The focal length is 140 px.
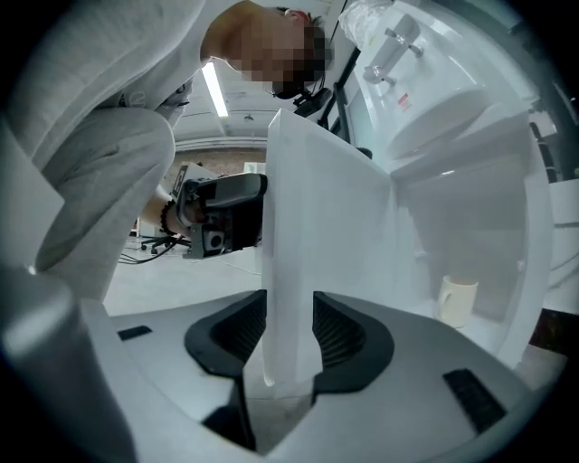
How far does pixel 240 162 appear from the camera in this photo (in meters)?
3.274

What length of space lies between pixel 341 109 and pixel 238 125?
8.398 feet

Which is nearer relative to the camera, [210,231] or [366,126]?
[210,231]

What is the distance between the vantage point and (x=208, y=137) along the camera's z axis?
3.092 metres

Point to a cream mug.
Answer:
(456, 299)

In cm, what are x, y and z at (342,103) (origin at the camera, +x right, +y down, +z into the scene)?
(73.1, -168.6, 144.9)

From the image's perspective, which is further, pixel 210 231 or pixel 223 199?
pixel 210 231

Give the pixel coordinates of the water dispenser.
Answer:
(435,118)

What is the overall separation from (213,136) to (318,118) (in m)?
2.835

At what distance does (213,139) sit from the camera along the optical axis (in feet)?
9.270

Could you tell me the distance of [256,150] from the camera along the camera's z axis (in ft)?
10.979

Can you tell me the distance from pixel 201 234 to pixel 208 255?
33 mm

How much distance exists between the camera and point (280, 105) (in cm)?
228.8

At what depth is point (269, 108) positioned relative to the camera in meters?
2.352

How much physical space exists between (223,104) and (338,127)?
2.027m

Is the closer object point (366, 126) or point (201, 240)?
point (201, 240)

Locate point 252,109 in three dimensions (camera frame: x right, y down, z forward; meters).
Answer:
(-0.798, -2.483, 2.374)

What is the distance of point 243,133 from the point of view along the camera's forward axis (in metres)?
3.136

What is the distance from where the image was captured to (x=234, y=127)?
9.490ft
